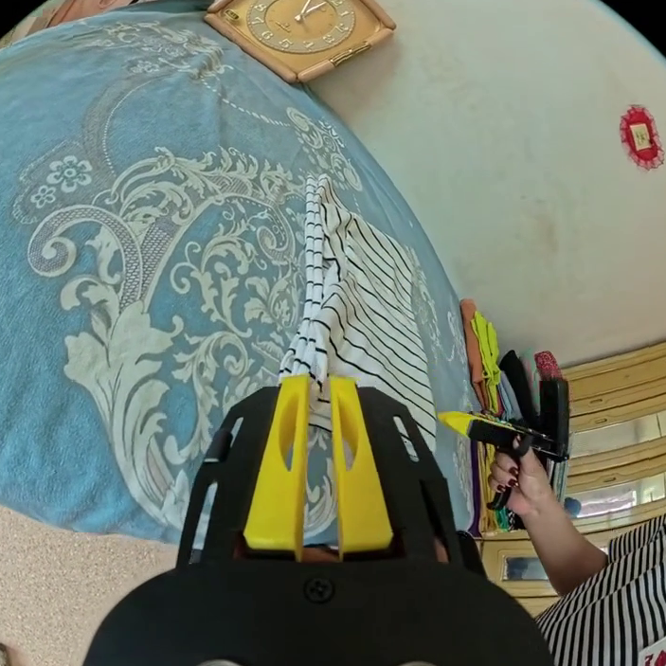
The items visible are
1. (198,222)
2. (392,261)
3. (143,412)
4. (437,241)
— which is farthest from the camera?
(437,241)

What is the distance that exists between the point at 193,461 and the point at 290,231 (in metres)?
0.347

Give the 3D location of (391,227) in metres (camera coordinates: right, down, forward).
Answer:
(0.194, -0.353, 0.854)

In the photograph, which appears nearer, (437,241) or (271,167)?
(271,167)

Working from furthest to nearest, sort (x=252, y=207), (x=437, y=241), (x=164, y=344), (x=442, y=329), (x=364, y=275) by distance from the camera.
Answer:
(x=437, y=241) > (x=442, y=329) > (x=364, y=275) > (x=252, y=207) > (x=164, y=344)

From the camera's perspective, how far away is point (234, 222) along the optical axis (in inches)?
12.21

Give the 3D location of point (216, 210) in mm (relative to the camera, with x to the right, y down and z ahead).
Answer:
(-137, -154, 293)

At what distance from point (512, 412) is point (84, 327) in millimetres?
2091

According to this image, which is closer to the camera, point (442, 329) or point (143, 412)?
point (143, 412)

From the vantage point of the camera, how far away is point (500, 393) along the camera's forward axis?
1644 mm

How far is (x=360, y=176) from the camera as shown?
800 mm

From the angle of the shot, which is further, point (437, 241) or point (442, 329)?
point (437, 241)

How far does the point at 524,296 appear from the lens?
4.882 ft

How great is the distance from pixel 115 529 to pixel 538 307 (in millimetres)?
2139

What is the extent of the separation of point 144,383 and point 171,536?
12.9 centimetres

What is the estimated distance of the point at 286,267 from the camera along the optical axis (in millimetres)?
364

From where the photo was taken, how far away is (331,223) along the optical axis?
466 mm

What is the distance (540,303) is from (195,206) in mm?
1982

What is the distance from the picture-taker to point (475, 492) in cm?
81.8

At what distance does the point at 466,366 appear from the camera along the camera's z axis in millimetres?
1229

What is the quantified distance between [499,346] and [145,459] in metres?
2.193

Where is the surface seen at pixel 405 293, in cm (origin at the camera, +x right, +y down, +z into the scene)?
(19.0, -10.8, 68.9)

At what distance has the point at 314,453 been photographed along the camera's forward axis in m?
0.277
